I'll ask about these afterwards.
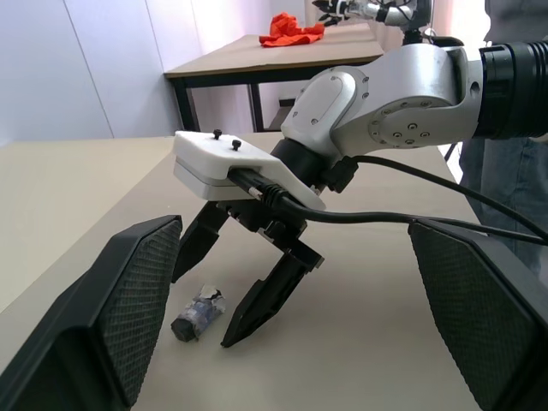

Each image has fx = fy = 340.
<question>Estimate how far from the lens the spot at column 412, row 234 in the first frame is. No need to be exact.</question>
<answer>about 102 millimetres</answer>
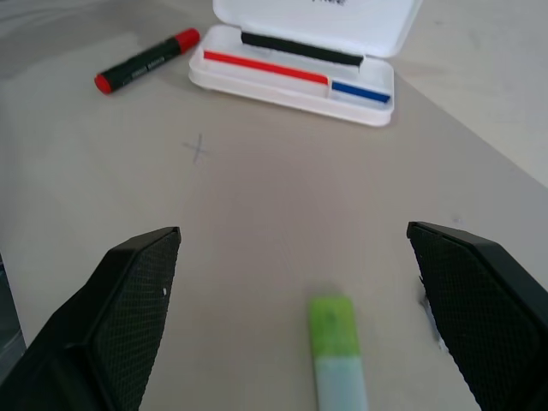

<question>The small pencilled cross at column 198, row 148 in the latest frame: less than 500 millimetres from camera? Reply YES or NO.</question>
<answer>YES</answer>
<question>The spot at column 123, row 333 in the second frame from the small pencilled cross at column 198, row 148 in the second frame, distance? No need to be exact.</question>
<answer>about 228 millimetres</answer>
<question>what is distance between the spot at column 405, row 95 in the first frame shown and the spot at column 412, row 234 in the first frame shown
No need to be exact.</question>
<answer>about 124 millimetres</answer>
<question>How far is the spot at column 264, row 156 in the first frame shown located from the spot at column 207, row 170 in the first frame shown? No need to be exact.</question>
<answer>about 34 millimetres</answer>
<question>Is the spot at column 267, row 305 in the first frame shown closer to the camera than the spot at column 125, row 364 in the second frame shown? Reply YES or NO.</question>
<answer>NO</answer>
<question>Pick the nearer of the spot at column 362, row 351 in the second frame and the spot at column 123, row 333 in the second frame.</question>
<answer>the spot at column 123, row 333 in the second frame</answer>
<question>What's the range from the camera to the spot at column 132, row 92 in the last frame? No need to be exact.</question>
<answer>about 308 millimetres</answer>
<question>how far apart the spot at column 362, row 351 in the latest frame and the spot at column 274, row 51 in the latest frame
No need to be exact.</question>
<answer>about 287 millimetres</answer>
